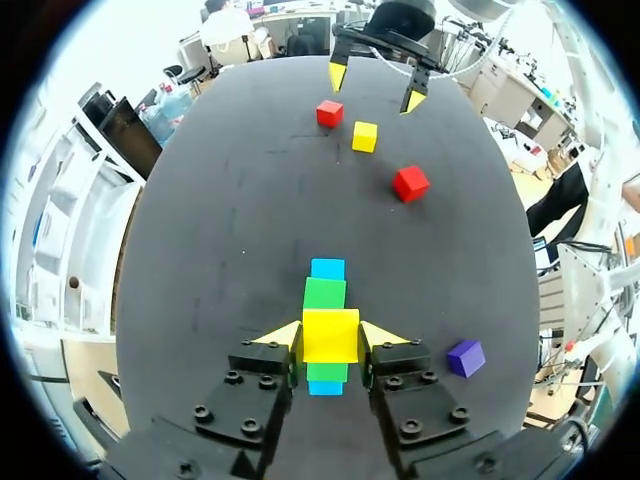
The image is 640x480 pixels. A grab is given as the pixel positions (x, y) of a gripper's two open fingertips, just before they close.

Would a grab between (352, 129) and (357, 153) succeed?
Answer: Yes

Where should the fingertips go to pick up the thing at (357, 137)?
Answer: [[345, 139], [381, 144]]

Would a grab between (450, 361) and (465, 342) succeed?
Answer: No

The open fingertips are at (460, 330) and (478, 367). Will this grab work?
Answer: Yes

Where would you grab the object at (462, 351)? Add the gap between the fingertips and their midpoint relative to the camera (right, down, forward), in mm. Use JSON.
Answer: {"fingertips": [[452, 334], [466, 381]], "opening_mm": 70, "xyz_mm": [149, 131, 180]}

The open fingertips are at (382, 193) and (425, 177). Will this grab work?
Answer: Yes

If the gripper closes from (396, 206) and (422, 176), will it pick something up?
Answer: Yes

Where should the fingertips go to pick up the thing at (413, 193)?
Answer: [[381, 195], [425, 174]]

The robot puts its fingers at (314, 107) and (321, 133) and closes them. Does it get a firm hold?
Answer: No

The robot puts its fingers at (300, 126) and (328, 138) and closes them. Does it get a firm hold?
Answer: No

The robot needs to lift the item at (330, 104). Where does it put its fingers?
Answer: [[315, 113], [345, 123]]

